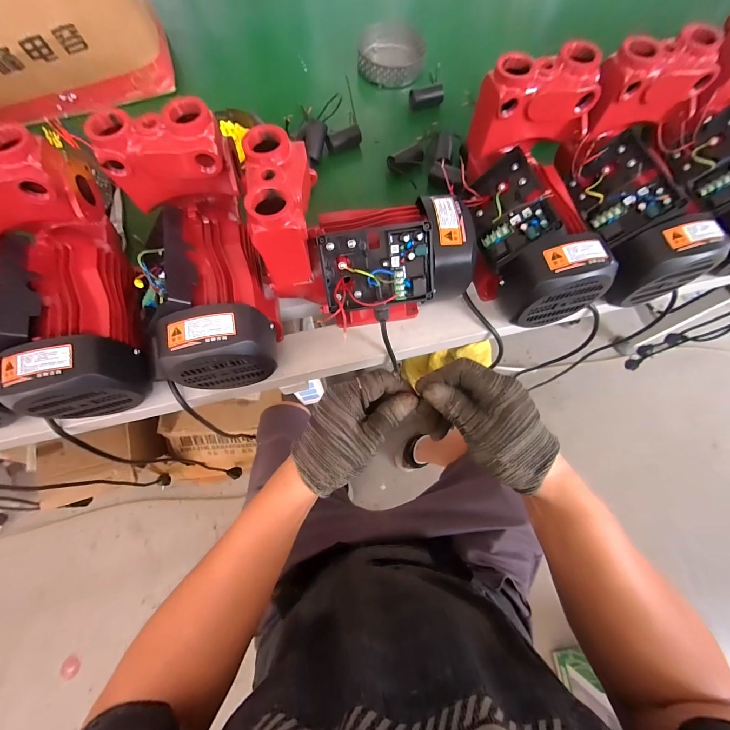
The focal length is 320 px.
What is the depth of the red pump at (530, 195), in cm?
39.5
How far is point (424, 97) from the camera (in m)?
0.591
